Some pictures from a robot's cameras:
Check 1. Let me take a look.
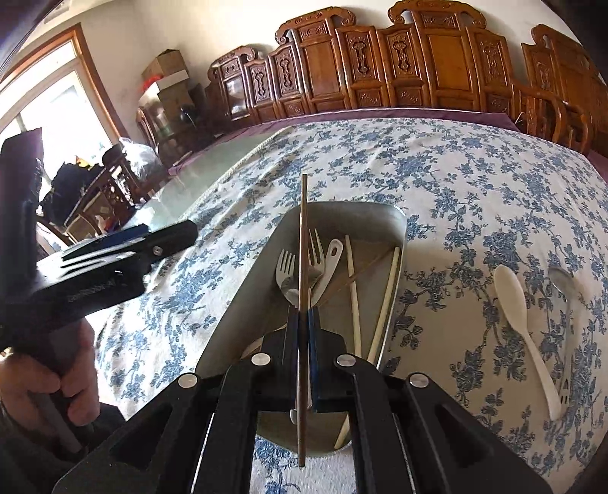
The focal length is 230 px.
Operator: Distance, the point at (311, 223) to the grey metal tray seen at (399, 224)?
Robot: It comes to 9.5 cm.
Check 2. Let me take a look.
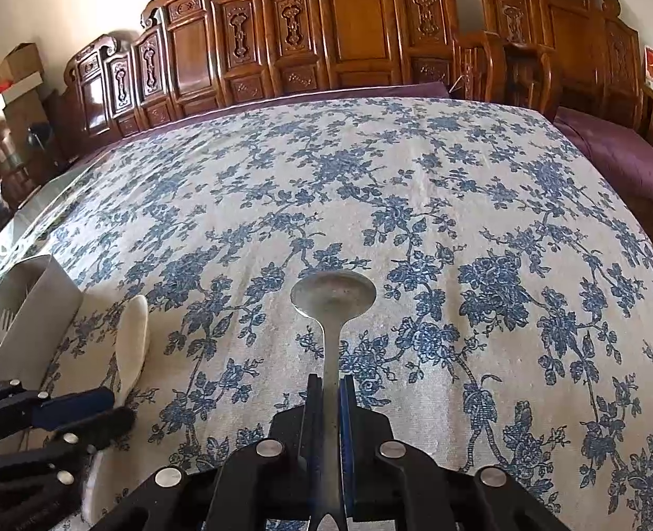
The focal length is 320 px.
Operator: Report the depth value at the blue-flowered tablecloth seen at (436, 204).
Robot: It's 26.0 cm away.
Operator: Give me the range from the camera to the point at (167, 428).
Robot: Its depth is about 14.9 cm.
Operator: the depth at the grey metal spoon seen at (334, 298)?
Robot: The depth is 15.9 cm.
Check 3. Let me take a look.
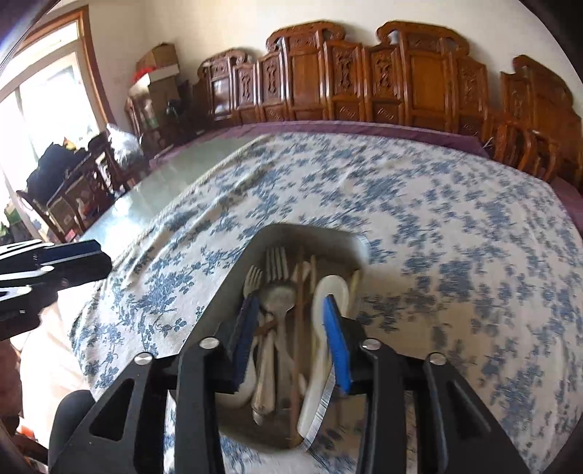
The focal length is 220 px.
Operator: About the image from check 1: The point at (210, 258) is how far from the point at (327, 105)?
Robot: Estimated: 123.6 cm.
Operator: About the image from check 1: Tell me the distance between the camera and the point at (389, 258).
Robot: Around 22.7 cm.
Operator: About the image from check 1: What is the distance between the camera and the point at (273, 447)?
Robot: About 13.7 cm from the camera.
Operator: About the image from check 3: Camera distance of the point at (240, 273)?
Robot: It's about 22.7 cm away.
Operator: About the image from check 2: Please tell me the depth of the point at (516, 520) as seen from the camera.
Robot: Its depth is about 4.5 cm.
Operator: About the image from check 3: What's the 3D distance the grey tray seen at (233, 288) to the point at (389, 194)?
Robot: 28.9 cm
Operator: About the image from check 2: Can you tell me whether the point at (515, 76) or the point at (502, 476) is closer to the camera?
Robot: The point at (502, 476) sits closer.
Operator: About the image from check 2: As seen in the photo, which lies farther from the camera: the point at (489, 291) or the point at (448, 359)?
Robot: The point at (489, 291), by depth.
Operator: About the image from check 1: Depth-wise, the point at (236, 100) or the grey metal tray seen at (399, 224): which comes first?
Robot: Closer: the grey metal tray seen at (399, 224)
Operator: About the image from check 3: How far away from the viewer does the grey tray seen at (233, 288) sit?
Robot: The camera is 21.8 cm from the grey tray seen at (233, 288).
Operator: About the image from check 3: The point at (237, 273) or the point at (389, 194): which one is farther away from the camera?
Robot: I'd go with the point at (389, 194).
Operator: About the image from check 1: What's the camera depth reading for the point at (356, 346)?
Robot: Around 17.5 cm.
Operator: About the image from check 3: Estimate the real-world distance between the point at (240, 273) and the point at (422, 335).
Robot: They're about 19.6 cm apart.
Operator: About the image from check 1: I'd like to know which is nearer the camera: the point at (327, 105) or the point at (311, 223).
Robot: The nearer one is the point at (311, 223).
